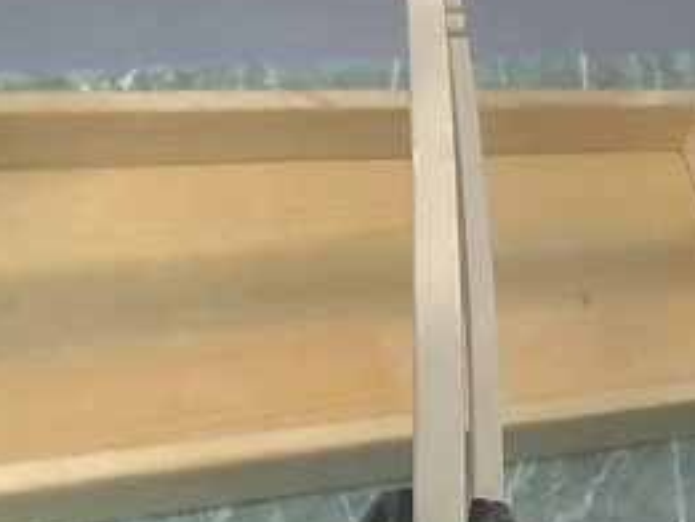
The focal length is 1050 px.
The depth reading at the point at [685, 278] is 68.2cm.
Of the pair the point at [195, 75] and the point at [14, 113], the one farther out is the point at [195, 75].
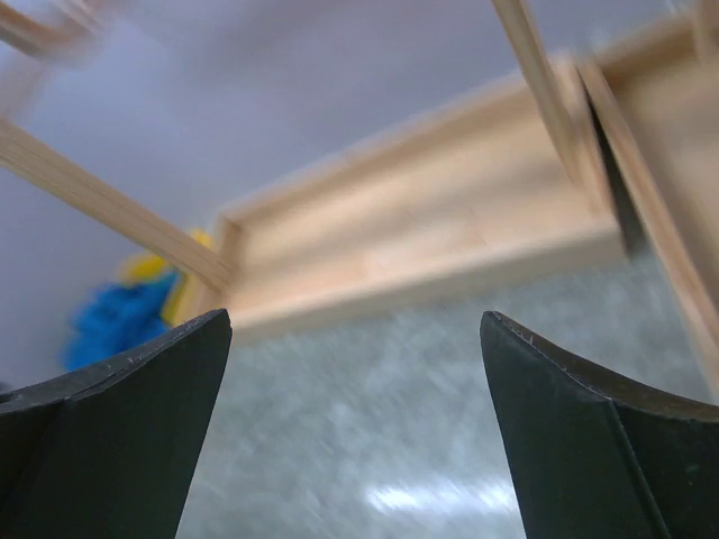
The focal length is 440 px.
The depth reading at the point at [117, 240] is 92.2cm.
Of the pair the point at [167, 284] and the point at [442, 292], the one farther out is the point at [167, 284].
